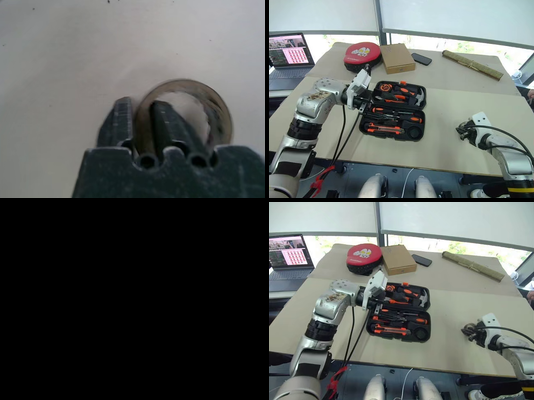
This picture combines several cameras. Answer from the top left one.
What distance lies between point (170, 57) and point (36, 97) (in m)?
0.096

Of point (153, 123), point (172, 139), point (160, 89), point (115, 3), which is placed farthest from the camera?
point (115, 3)

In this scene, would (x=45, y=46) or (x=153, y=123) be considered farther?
(x=45, y=46)

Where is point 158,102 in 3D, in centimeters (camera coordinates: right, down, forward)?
(1.6, 0.2, 10.6)

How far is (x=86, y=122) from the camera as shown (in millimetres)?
108

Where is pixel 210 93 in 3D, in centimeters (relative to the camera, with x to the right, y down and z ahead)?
(5.2, -0.4, 11.4)

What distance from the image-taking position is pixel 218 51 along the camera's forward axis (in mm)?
134

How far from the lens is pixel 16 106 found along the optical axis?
10.8 centimetres

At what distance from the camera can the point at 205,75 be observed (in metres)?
0.121

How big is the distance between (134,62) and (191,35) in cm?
5.2

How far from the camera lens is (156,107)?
0.099 meters

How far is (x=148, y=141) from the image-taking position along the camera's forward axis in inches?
3.85

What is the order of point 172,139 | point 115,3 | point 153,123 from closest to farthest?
point 172,139
point 153,123
point 115,3

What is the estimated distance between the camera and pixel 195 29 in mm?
140

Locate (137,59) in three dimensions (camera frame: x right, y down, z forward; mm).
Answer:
(4, -28, 124)

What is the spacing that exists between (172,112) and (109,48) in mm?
68

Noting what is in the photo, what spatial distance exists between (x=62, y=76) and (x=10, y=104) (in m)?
0.037

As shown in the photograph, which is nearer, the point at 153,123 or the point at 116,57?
the point at 153,123

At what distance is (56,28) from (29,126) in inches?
2.91

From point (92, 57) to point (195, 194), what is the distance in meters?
0.104

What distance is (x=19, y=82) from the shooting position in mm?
113

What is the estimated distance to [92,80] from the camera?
0.384 feet

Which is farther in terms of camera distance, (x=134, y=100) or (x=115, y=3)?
(x=115, y=3)
